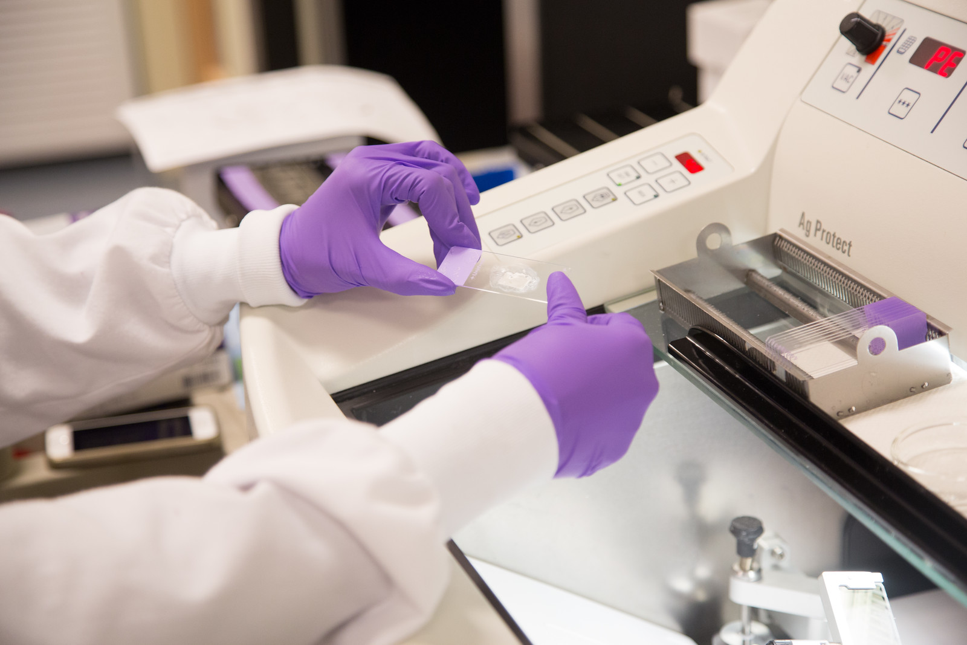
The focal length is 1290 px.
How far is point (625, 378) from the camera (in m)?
0.775
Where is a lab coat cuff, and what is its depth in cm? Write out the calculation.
Location: (478, 440)
Opposite edges: (423, 471), (543, 403)
Size in the image = √((543 − 423)² + (471 − 403)²) = 138 px
Actual size ≈ 7.7 cm
Distance = focal length × actual size ÷ size in the image = 1290 × 7.7 ÷ 138 = 72.0 cm
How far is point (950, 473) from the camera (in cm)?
71.4
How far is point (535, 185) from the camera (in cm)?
93.9
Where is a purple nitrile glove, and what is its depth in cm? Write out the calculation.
Location: (587, 378)
Opposite edges: (558, 272), (608, 463)
Size in the image = √((608 − 558)² + (463 − 272)²) = 197 px
Actual size ≈ 11.8 cm
Distance = focal length × actual size ÷ size in the image = 1290 × 11.8 ÷ 197 = 77.3 cm
